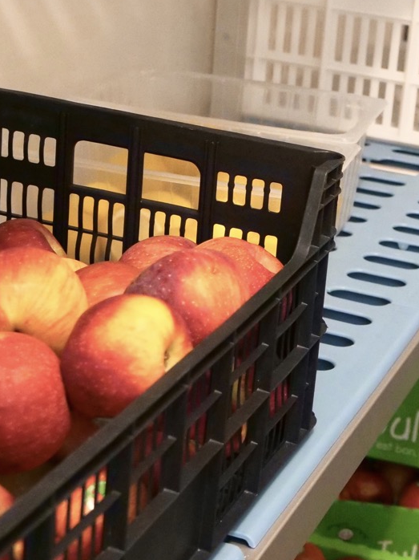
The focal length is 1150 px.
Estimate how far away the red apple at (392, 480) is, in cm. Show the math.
Edges: (394, 463), (394, 504)
Physical size ~ 6.1 cm
Size in the image = 504 - 463 = 41 px
Distance from the camera = focal length * physical size / size in the image = 1150 * 6.1 / 41 = 171.1 cm
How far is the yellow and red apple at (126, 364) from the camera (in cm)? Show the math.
Edges: (66, 395), (169, 307)
Physical size ~ 7.5 cm
Size in the image = sqrt((169 - 66)**2 + (395 - 307)**2) = 135 px
Distance from the camera = focal length * physical size / size in the image = 1150 * 7.5 / 135 = 63.9 cm
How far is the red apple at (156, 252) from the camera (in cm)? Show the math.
Edges: (119, 261), (195, 244)
Physical size ~ 5.6 cm
Size in the image = sqrt((195 - 119)**2 + (261 - 244)**2) = 78 px
Distance from the camera = focal length * physical size / size in the image = 1150 * 5.6 / 78 = 82.6 cm
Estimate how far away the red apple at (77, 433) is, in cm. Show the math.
Edges: (77, 413), (59, 459)
Physical size ~ 2.8 cm
Size in the image = sqrt((77 - 59)**2 + (459 - 413)**2) = 49 px
Distance from the camera = focal length * physical size / size in the image = 1150 * 2.8 / 49 = 65.7 cm
